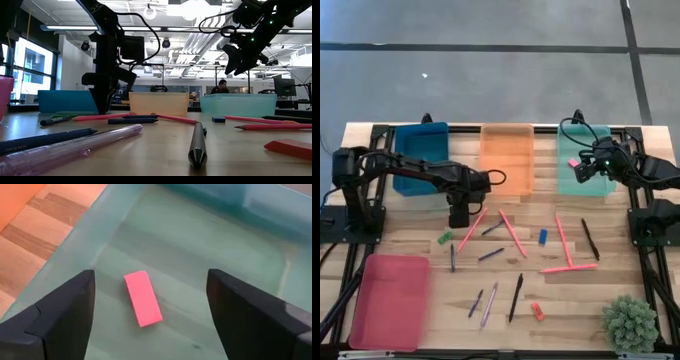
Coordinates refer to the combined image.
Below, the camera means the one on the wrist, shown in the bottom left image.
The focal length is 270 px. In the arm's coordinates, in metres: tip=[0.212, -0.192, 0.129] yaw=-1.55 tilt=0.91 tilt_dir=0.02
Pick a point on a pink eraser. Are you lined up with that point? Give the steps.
Pink eraser: at (141, 298)
Spot straight below the gripper: (139, 343)
Offset right in the image ≈ 0.002 m
Offset up in the image ≈ 0.036 m
Image right, in the arm's axes = (cos(yaw), sin(yaw)) = (cos(-1.55), sin(-1.55)) = (0.021, -1.000)
Image up, in the arm's axes = (-sin(yaw), cos(yaw)) = (1.000, 0.021)
Move = offset right × image right + offset up × image up = 0.002 × (0.021, -1.000) + 0.036 × (1.000, 0.021) = (0.036, -0.001) m
New position = tip + move = (0.212, -0.192) + (0.036, -0.001) = (0.248, -0.193) m
Distance to move = √(0.036² + (-0.001)²) = 0.036 m
Lined up (within 0.02 m)? 0.036 ≥ 0.02, so no
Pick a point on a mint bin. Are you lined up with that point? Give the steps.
Mint bin: at (257, 208)
Spot straight below the gripper: (139, 343)
Offset right in the image ≈ 0.119 m
Offset up in the image ≈ 0.122 m
Image right, in the arm's axes = (cos(yaw), sin(yaw)) = (cos(-1.55), sin(-1.55)) = (0.021, -1.000)
Image up, in the arm's axes = (-sin(yaw), cos(yaw)) = (1.000, 0.021)
Move = offset right × image right + offset up × image up = 0.119 × (0.021, -1.000) + 0.122 × (1.000, 0.021) = (0.124, -0.116) m
New position = tip + move = (0.212, -0.192) + (0.124, -0.116) = (0.336, -0.308) m
Distance to move = √(0.124² + (-0.116)²) = 0.170 m
Lined up (within 0.02 m)? 0.170 ≥ 0.02, so no
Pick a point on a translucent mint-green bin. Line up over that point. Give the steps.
Translucent mint-green bin: at (249, 192)
Spot straight below the gripper: (139, 343)
Offset right in the image ≈ 0.106 m
Offset up in the image ≈ 0.129 m
Image right, in the arm's axes = (cos(yaw), sin(yaw)) = (cos(-1.55), sin(-1.55)) = (0.021, -1.000)
Image up, in the arm's axes = (-sin(yaw), cos(yaw)) = (1.000, 0.021)
Move = offset right × image right + offset up × image up = 0.106 × (0.021, -1.000) + 0.129 × (1.000, 0.021) = (0.131, -0.103) m
New position = tip + move = (0.212, -0.192) + (0.131, -0.103) = (0.343, -0.295) m
Distance to move = √(0.131² + (-0.103)²) = 0.167 m
Already lined up (within 0.02 m)? 0.167 ≥ 0.02, so no
